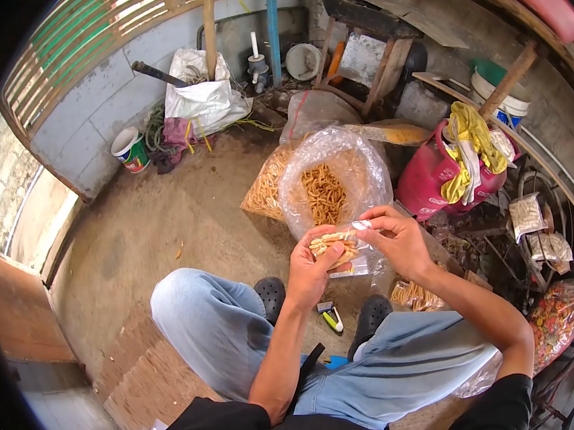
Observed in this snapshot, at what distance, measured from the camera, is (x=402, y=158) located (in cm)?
83.7

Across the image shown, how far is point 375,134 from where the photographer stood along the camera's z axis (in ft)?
2.204

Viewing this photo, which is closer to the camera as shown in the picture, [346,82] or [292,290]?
[292,290]

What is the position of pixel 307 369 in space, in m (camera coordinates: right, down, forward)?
(0.037, 0.357, 0.417)

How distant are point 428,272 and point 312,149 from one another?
1.463 ft

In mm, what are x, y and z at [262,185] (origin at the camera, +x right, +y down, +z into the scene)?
(-83, -99, 725)

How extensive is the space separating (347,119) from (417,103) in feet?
1.439

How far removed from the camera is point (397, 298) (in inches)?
26.84

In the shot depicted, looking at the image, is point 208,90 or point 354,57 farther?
point 354,57

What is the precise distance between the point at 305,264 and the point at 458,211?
0.884 meters

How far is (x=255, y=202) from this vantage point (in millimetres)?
771

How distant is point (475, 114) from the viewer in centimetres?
42.1

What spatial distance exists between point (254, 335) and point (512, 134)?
102.5 cm

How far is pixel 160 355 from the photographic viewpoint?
629 mm

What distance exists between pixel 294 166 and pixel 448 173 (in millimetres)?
449

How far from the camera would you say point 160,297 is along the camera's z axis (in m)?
0.262

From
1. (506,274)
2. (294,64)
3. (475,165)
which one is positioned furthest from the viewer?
(294,64)

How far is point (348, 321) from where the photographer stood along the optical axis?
26.86 inches

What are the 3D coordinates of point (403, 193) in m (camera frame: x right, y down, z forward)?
(0.459, -0.089, 0.781)

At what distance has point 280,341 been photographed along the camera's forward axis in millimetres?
321

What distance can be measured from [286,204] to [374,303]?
43.3cm

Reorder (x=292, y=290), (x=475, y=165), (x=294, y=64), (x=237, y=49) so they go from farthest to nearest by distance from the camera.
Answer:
(x=294, y=64) → (x=237, y=49) → (x=475, y=165) → (x=292, y=290)

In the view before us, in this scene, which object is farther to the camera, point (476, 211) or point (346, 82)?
point (346, 82)
